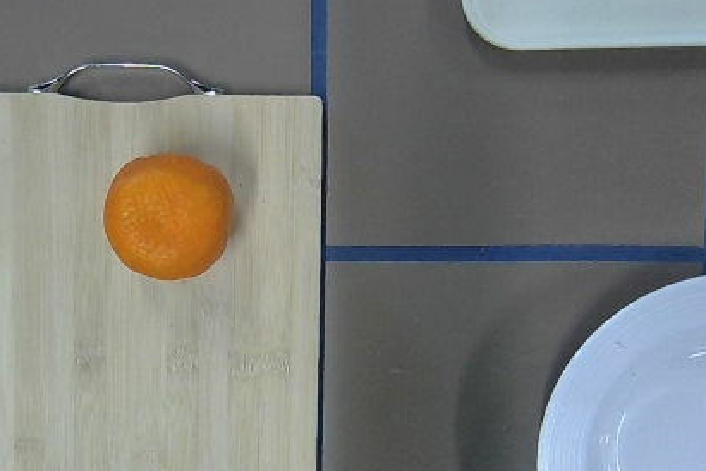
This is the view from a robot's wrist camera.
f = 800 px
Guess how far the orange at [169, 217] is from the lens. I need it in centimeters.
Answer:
41.3
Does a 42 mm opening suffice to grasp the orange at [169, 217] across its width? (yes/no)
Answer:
No
